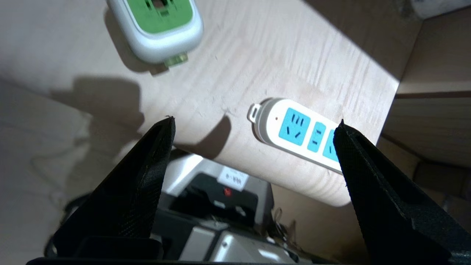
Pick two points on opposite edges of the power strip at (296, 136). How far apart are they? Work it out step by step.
Real span ≈ 5.3 cm
Opposite edges: (290, 152), (308, 109)
Span in the image = √((308 − 290)² + (152 − 109)²) = 47 px
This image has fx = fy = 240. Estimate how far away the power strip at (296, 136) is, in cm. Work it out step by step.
Distance from the camera = focal length × real span ÷ span in the image = 240 × 5.3 ÷ 47 = 27.1 cm
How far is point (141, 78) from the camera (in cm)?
21.8
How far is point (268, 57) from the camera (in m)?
0.268
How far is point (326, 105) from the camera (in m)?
0.310
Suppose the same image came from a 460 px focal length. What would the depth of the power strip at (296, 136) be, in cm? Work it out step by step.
Distance from the camera = focal length × real span ÷ span in the image = 460 × 5.3 ÷ 47 = 51.9 cm
